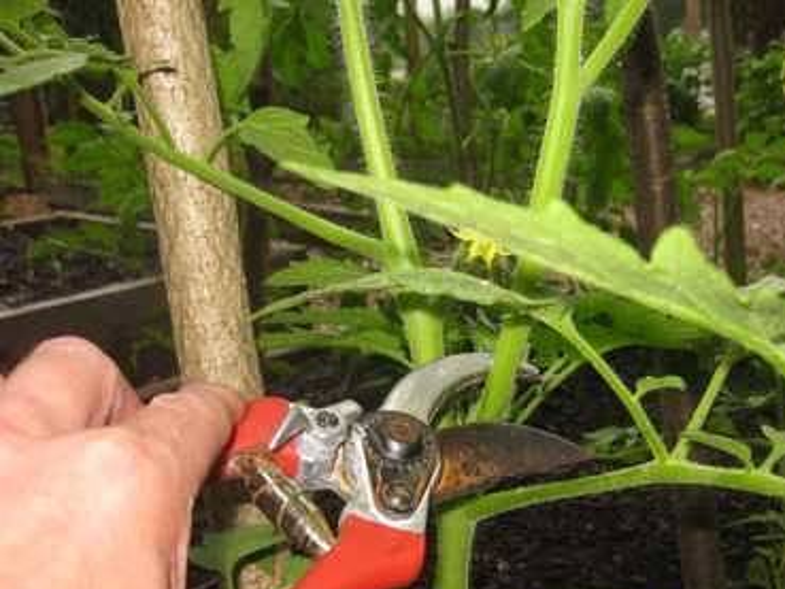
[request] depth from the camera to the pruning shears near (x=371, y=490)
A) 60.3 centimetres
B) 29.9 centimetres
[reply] A
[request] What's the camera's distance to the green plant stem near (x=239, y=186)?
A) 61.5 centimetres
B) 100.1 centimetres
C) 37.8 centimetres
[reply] A
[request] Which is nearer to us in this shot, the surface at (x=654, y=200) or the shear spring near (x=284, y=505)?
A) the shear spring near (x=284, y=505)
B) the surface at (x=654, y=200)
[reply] A
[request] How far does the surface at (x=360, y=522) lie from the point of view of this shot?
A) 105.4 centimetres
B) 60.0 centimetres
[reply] B
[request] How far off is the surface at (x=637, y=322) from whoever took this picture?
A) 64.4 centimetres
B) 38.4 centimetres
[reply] A
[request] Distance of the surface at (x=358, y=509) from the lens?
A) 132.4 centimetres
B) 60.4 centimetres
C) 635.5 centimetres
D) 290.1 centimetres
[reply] B
